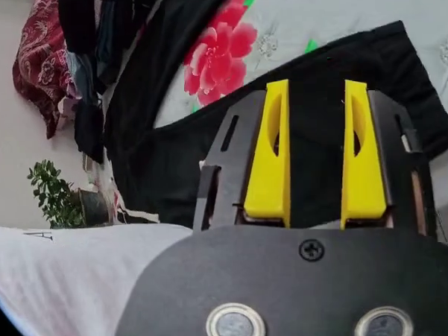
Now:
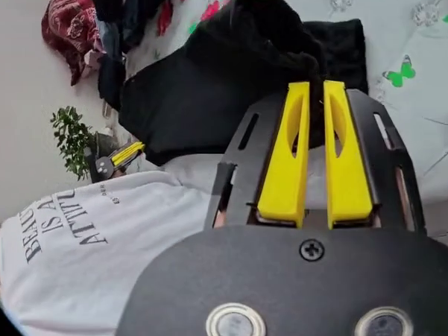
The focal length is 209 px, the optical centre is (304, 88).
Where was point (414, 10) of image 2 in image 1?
out of view
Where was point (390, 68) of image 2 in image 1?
out of view
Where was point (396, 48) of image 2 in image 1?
out of view
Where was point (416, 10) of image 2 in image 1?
out of view
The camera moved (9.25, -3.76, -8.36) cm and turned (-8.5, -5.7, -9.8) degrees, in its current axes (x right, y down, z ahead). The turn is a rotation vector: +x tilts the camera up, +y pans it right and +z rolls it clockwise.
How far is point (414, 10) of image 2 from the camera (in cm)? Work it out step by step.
Same point in image 1: out of view, so can't triangulate
Depth by eye ≈ 21.1 cm
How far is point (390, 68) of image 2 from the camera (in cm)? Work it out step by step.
Same point in image 1: out of view, so can't triangulate
Depth by eye ≈ 22.4 cm
